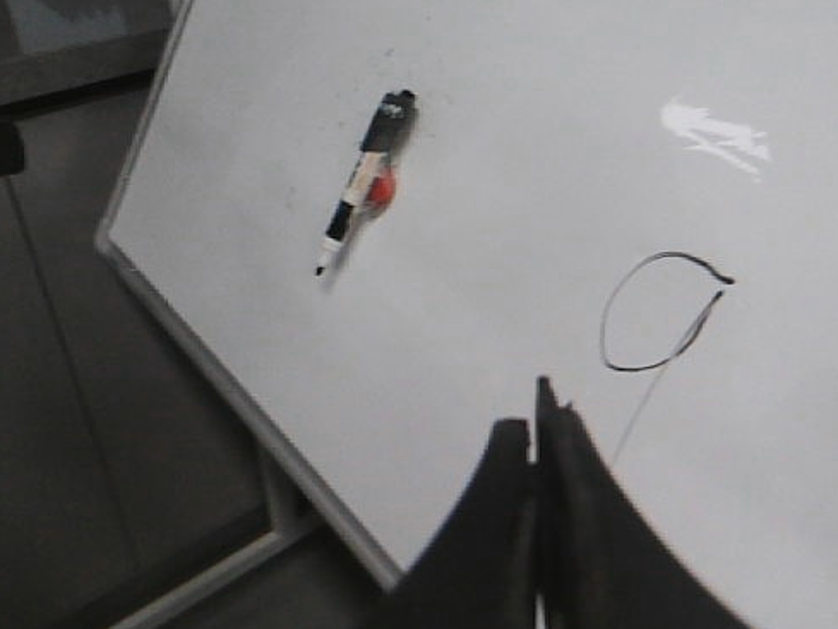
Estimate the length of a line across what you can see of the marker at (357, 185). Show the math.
Real span ≈ 14.9 cm
Edges: (315, 273), (404, 89)
Span in pixels = √((404 - 315)² + (273 - 89)²) = 204 px
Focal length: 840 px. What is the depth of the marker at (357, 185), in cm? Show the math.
Distance = focal length · real span / span in pixels = 840 · 14.9 / 204 = 61.4 cm
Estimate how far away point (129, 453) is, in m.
1.093
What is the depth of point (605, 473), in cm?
9.4
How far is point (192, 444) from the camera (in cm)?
115.4
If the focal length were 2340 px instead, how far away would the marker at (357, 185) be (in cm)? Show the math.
Distance = focal length · real span / span in pixels = 2340 · 14.9 / 204 = 170.9 cm
